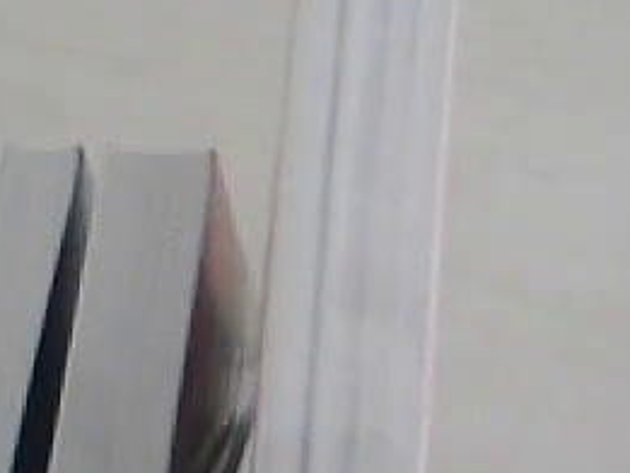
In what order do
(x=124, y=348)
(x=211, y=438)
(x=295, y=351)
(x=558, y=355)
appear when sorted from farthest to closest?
1. (x=558, y=355)
2. (x=211, y=438)
3. (x=124, y=348)
4. (x=295, y=351)

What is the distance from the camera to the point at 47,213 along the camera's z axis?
18.9cm

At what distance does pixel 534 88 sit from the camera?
1.371 ft

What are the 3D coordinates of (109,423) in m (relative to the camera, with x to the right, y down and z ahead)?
(-0.030, 0.028, 0.175)

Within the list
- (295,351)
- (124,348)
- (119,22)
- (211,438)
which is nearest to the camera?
(295,351)

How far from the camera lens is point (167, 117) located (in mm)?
423

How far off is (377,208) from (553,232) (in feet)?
0.989

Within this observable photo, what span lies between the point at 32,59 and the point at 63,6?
2.3 centimetres

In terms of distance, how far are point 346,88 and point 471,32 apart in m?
0.325

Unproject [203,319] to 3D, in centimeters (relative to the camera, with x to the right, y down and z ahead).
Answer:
(-1.8, 1.4, 19.4)

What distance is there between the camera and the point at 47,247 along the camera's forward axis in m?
0.187

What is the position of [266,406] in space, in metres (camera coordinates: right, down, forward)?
(-0.004, 0.015, 0.107)

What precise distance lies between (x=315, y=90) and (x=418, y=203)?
0.047ft

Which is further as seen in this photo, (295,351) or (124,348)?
(124,348)

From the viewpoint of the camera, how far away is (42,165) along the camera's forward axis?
19.2cm

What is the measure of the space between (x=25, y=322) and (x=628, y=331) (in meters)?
0.254

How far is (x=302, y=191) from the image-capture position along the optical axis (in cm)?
10.9

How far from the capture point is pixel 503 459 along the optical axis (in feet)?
1.244

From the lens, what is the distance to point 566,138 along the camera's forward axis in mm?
411

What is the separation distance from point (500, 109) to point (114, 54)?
139 mm

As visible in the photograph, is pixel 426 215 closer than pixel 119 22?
Yes

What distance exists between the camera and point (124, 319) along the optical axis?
0.180m

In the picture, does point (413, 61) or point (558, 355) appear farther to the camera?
point (558, 355)
